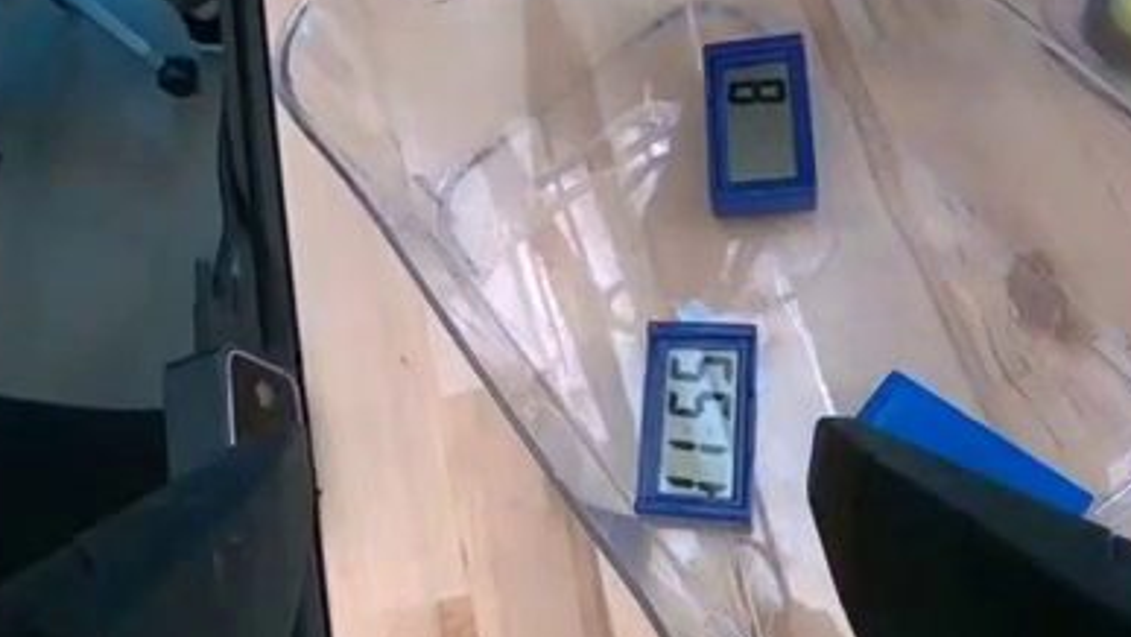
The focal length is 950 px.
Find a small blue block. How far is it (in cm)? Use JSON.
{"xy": [916, 413], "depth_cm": 27.3}
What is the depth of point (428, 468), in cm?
33.0
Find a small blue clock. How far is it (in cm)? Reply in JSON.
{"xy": [758, 130], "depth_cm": 32.3}
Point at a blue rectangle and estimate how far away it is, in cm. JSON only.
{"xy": [667, 334], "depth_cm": 30.4}
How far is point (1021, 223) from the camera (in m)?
0.304
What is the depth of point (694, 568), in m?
0.294
